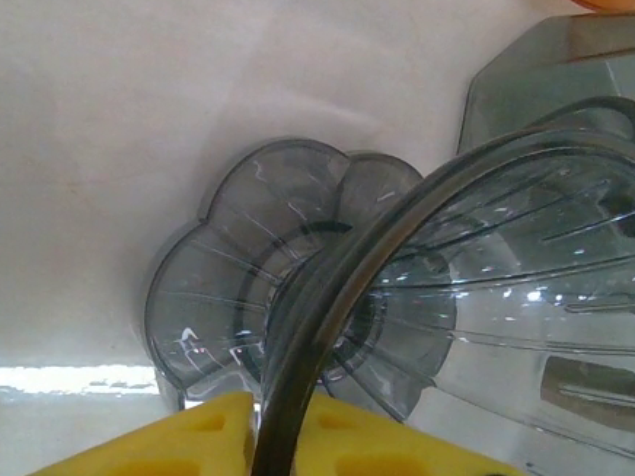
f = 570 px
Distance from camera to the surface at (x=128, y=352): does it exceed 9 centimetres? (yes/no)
yes
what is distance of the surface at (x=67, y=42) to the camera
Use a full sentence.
The photo places the surface at (x=67, y=42) at a depth of 12.3 centimetres.
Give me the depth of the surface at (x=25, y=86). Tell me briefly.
The surface at (x=25, y=86) sits 12.0 centimetres from the camera.
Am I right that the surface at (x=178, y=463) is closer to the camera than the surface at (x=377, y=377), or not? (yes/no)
yes
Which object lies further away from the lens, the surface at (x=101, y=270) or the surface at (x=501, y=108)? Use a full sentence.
Of the pair the surface at (x=101, y=270) and the surface at (x=501, y=108), the one farther out is the surface at (x=501, y=108).
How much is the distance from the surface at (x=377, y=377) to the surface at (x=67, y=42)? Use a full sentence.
Between the surface at (x=377, y=377) and the surface at (x=67, y=42), the distance is 12.0 centimetres.
